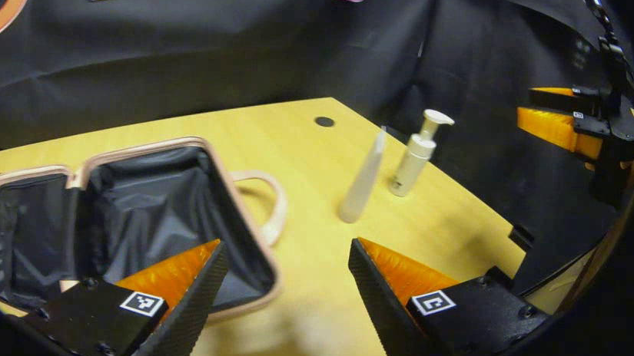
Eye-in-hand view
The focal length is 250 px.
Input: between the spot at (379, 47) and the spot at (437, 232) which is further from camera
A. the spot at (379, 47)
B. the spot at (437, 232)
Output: A
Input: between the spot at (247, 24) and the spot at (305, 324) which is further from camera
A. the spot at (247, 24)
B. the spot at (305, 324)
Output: A
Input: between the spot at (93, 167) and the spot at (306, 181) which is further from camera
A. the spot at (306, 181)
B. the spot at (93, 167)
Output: A
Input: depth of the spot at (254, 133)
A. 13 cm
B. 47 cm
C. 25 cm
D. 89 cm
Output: B
